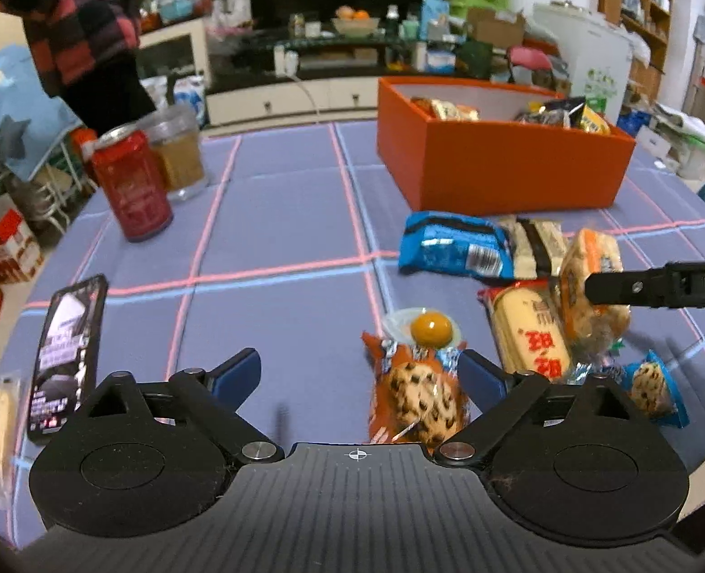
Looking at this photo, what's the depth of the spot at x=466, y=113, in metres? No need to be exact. 0.30 metres
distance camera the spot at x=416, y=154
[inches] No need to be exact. 11 inches
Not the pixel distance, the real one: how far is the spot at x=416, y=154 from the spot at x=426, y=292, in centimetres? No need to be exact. 13 centimetres
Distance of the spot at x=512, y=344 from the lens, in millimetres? 197 millimetres
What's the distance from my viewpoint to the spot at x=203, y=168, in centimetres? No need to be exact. 36 centimetres
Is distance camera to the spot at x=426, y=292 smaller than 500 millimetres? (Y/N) Y
